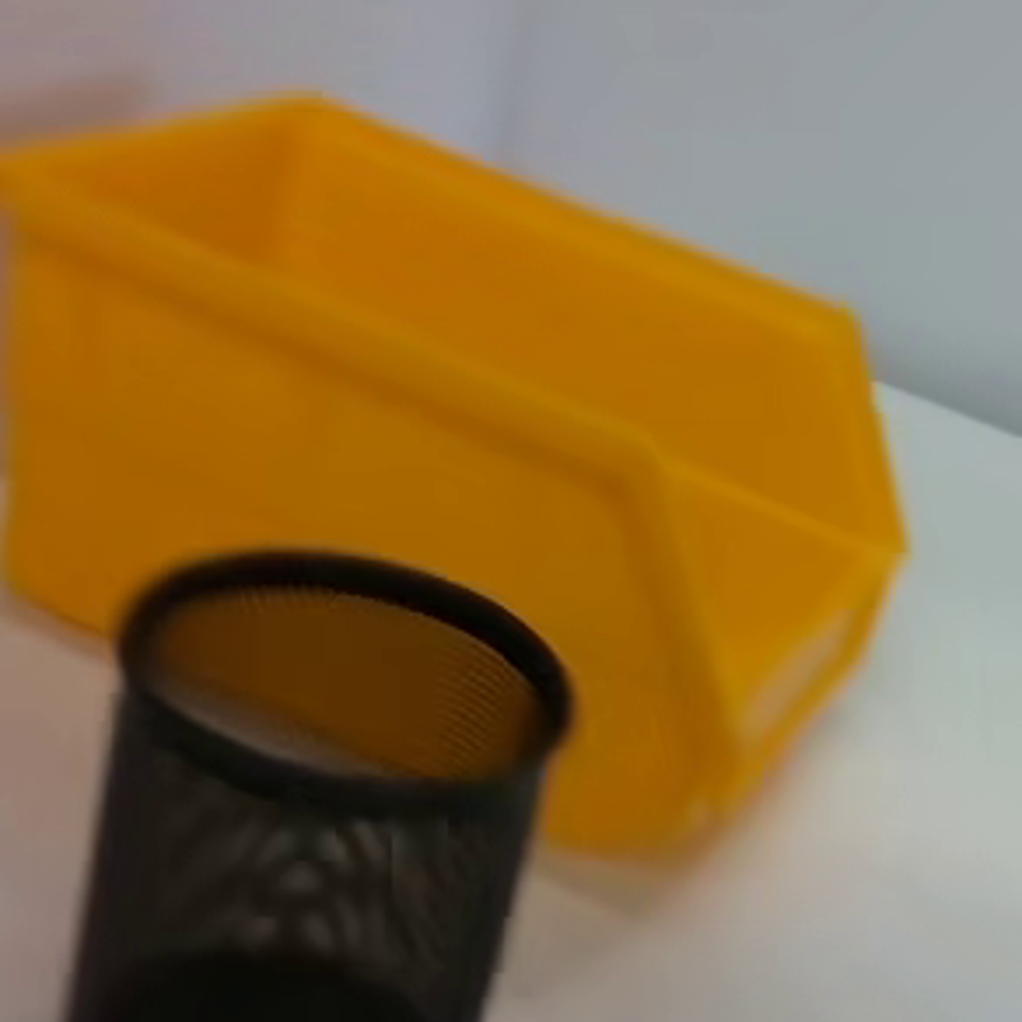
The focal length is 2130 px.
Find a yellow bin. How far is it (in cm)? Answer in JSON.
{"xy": [306, 327], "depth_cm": 49.3}
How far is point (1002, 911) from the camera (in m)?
0.568
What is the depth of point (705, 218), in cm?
92.4
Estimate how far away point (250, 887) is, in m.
0.365
